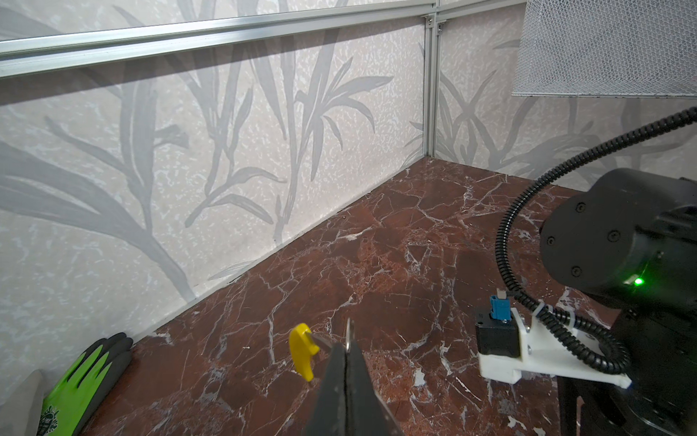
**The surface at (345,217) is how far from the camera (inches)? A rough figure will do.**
24 in.

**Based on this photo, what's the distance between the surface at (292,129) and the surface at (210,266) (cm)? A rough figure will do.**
32 cm.

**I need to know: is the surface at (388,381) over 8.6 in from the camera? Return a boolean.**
True

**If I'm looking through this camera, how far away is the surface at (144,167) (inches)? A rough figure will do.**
15 in.

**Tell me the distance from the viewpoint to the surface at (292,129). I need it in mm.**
538 mm.

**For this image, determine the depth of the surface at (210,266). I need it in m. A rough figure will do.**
0.51 m.

